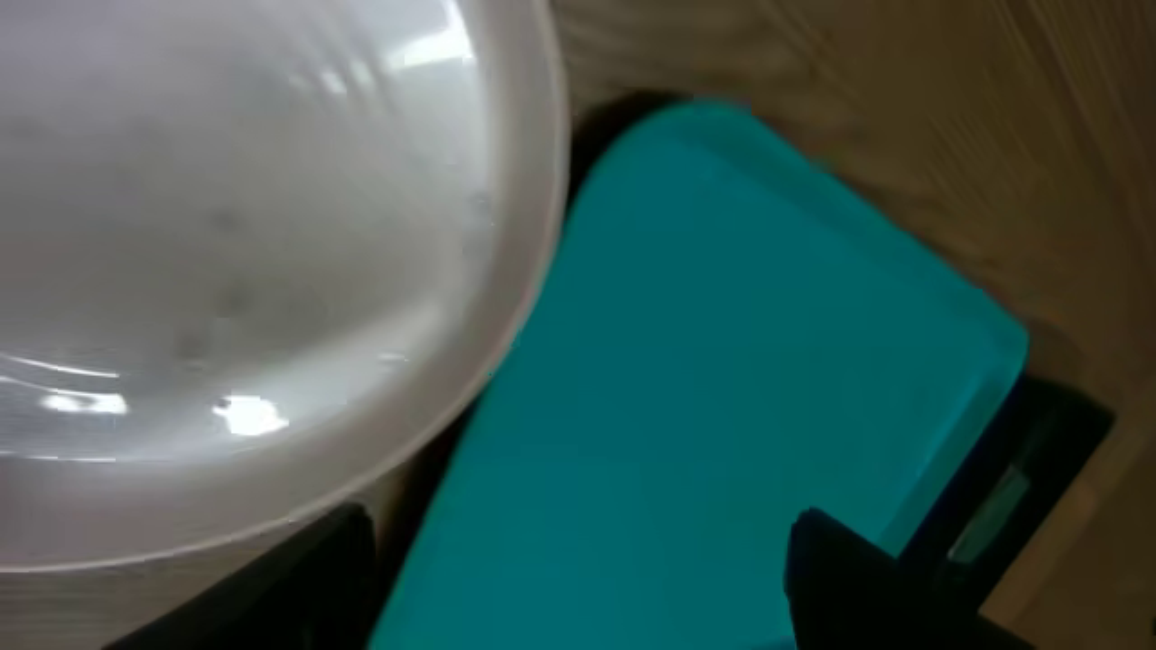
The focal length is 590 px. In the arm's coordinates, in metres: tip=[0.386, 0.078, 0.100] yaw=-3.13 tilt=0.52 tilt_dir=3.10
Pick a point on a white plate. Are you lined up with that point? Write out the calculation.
White plate: pixel (237, 271)
Where the gripper would land: (408, 300)
Offset right in the picture ≈ -0.042 m
Offset up in the picture ≈ 0.015 m
Picture right, in the arm's axes = (cos(yaw), sin(yaw)) = (cos(-3.13), sin(-3.13)) = (-1.000, -0.012)
Picture up, in the arm's axes = (-sin(yaw), cos(yaw)) = (0.012, -1.000)
Move = offset right * picture right + offset up * picture up = -0.042 * (-1.000, -0.012) + 0.015 * (0.012, -1.000) = (0.042, -0.014) m
Goal = tip + move = (0.386, 0.078) + (0.042, -0.014) = (0.428, 0.064) m
Distance to move = sqrt(0.042^2 + (-0.014)^2) = 0.044 m
Lined up (within 0.02 m)? 0.044 >= 0.02, so no
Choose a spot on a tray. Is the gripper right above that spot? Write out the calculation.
Tray: pixel (725, 362)
Where the gripper would land: (408, 300)
Offset right in the picture ≈ 0.137 m
Offset up in the picture ≈ -0.065 m
Picture right, in the arm's axes = (cos(yaw), sin(yaw)) = (cos(-3.13), sin(-3.13)) = (-1.000, -0.012)
Picture up, in the arm's axes = (-sin(yaw), cos(yaw)) = (0.012, -1.000)
Move = offset right * picture right + offset up * picture up = 0.137 * (-1.000, -0.012) + (-0.065) * (0.012, -1.000) = (-0.138, 0.063) m
Goal = tip + move = (0.386, 0.078) + (-0.138, 0.063) = (0.248, 0.141) m
Distance to move = sqrt((-0.138)^2 + 0.063^2) = 0.152 m
Lined up (within 0.02 m)? 0.152 >= 0.02, so no
